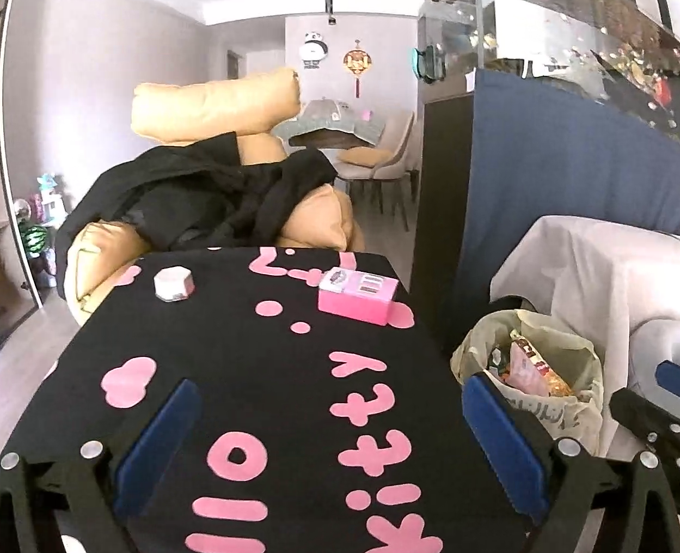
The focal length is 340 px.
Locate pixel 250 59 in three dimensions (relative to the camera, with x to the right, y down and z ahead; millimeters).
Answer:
(-1492, -3754, 4744)

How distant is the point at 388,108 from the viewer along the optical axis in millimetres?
4109

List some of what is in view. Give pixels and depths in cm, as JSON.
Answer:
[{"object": "tabletop", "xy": [277, 404], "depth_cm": 33.8}, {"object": "sofa", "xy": [217, 104], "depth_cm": 103.7}, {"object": "cloth", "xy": [277, 377], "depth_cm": 37.8}, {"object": "small white-and-pink box", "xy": [175, 284], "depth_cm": 49.7}, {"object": "pink box", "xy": [359, 292], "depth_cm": 48.4}]

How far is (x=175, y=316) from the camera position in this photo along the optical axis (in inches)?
18.37

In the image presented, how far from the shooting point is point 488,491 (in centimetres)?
24.6

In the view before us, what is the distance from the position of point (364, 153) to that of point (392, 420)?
231.3 centimetres

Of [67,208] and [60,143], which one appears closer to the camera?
[60,143]

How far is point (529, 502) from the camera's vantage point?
0.198 ft

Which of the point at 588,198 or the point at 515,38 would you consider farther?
the point at 588,198

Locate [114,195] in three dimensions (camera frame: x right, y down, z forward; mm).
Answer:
(-550, -204, 670)

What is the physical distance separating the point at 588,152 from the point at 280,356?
721 millimetres

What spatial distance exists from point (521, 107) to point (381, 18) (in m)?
4.440

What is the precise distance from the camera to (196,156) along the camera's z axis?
902 millimetres

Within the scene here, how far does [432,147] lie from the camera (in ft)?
2.869

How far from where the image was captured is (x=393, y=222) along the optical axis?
9.088 feet

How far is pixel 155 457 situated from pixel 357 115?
299.3cm

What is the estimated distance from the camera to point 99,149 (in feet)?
6.862

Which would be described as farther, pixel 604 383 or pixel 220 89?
pixel 220 89
